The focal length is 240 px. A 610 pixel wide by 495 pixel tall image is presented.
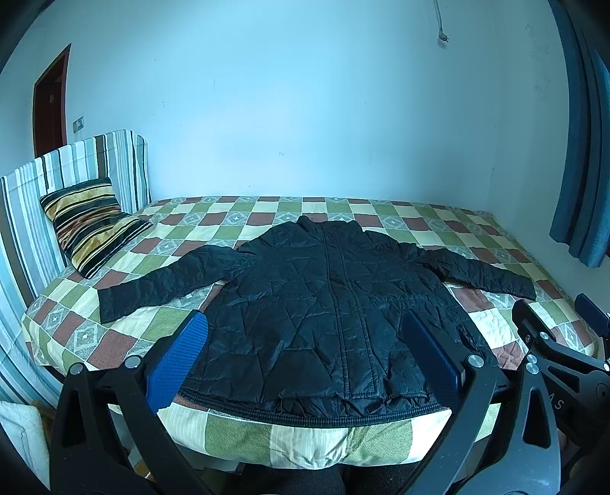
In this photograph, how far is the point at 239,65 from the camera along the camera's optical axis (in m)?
0.836

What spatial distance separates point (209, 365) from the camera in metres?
0.315

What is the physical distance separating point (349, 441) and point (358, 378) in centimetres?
10.1

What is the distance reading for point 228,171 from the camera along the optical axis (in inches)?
43.43

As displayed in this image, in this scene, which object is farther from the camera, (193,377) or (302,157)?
(302,157)

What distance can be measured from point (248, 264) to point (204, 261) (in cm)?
11.9

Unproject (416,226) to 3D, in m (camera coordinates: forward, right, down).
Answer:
(0.853, 0.440, -0.082)

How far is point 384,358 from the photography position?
33.7 cm

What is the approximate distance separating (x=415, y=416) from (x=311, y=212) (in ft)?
2.663

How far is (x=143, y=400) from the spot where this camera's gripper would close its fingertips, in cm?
9.8

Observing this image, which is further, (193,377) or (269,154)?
(269,154)

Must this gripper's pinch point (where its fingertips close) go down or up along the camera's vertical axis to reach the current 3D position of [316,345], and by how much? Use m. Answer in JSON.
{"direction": "down", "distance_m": 0.124}

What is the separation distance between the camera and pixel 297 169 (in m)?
1.077

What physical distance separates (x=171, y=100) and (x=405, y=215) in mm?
1321

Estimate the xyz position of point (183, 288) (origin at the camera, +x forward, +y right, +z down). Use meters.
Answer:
(0.499, -0.293, 0.099)

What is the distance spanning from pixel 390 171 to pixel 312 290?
80.9 centimetres

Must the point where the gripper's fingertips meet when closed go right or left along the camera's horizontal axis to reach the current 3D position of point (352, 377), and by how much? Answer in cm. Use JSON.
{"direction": "right", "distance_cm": 6.9}

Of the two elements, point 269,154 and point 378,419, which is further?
point 269,154

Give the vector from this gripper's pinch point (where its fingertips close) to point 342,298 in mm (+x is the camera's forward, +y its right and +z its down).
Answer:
(340, 76, 70)

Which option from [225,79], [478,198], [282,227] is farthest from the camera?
[478,198]

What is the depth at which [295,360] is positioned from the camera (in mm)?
328

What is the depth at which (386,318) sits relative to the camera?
429 millimetres

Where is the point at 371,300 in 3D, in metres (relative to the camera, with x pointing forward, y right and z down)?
(0.467, 0.139, 0.112)

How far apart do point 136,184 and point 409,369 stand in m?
1.457

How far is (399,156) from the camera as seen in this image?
1004mm

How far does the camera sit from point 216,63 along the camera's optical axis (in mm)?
822

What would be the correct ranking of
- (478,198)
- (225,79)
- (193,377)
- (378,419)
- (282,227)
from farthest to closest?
(478,198) > (225,79) > (282,227) > (193,377) > (378,419)
